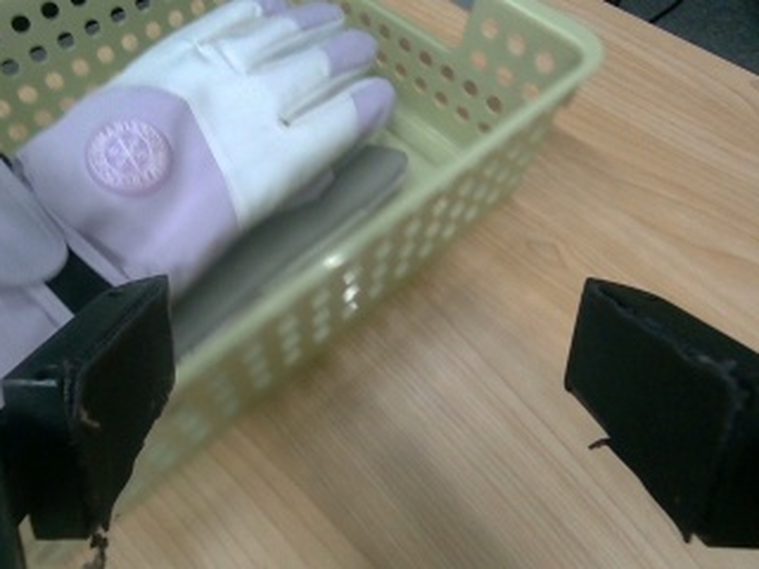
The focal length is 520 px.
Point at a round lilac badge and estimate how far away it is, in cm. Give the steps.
Location: (129, 148)
Endpoints: (88, 156), (169, 156)
Apparent size = 169 − 88 = 81 px
Physical size ≈ 2.8 cm
Depth = focal length × physical size ÷ apparent size = 520 × 2.8 ÷ 81 = 18.0 cm
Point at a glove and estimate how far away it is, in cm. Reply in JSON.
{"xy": [224, 124], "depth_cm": 20.4}
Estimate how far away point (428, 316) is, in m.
0.23
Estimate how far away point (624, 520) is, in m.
0.19
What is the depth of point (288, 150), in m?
0.20
